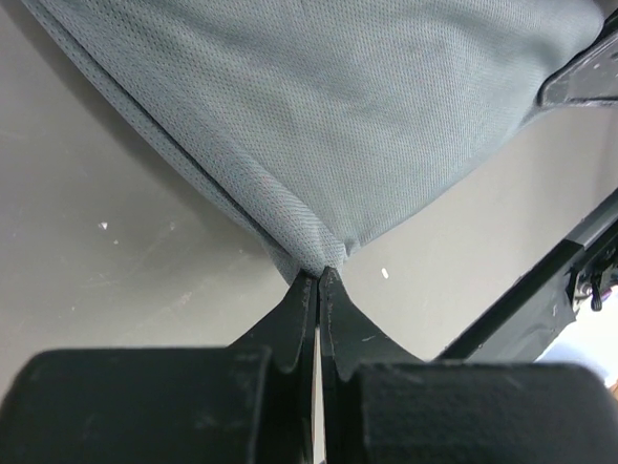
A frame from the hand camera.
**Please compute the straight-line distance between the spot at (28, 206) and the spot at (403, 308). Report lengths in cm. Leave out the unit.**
20.0

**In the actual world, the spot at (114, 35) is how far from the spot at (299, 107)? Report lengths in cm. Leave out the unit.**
6.2

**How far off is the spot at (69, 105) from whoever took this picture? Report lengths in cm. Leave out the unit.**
10.8

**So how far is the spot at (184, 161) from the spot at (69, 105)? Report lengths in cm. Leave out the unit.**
3.3

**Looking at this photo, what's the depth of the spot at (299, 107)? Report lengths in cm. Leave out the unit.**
14.5

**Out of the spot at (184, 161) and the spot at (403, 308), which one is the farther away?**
spot at (403, 308)

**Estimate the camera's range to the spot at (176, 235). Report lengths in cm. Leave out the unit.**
14.2

